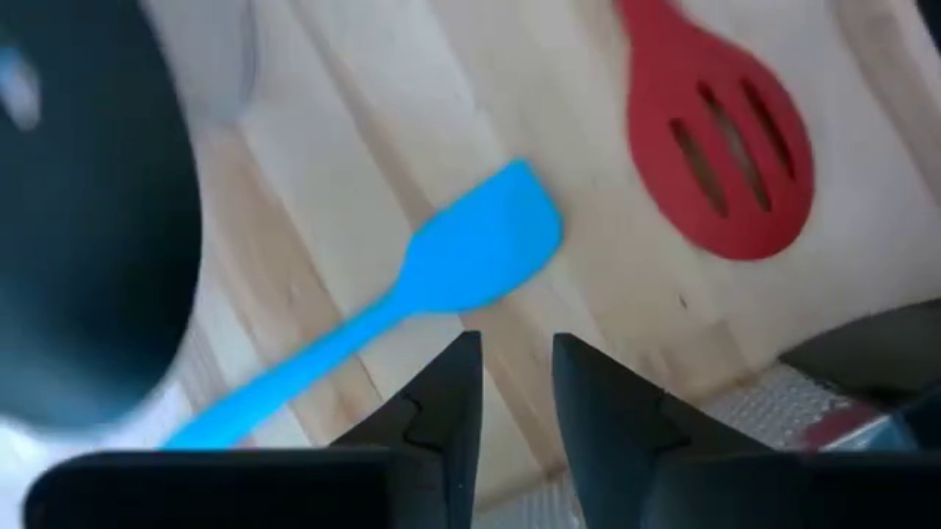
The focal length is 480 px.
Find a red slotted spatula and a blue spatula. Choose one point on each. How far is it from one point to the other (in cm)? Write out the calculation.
Red slotted spatula: pixel (722, 147), depth ≈ 15.8 cm
Blue spatula: pixel (440, 265), depth ≈ 18.5 cm
Gap across the image ≈ 10.4 cm
Depth gap = 18.5 - 15.8 = 2.7 cm
Total distance = √(gap across the image² + depth gap²) = √(10.4² + 2.7²) = 10.7 cm
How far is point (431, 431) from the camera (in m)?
0.063
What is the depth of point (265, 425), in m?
0.206
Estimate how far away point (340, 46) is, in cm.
18.0
